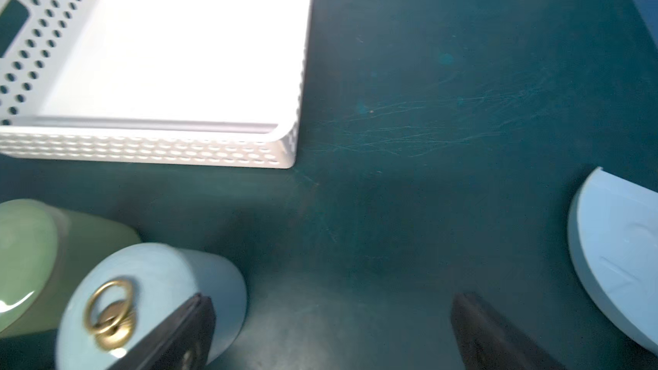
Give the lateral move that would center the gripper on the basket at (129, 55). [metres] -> 0.257 m left
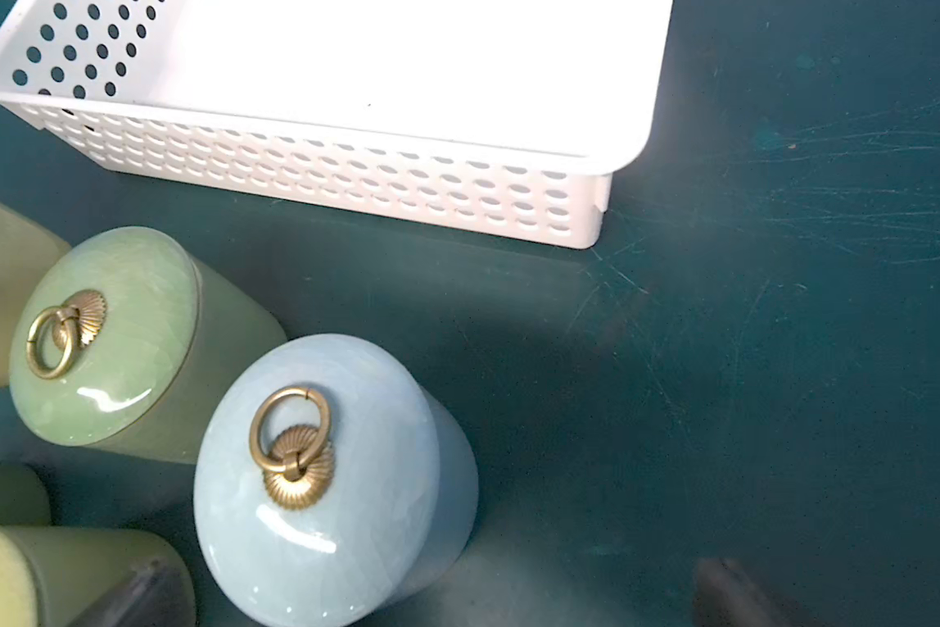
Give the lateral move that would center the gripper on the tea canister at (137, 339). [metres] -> 0.108 m left
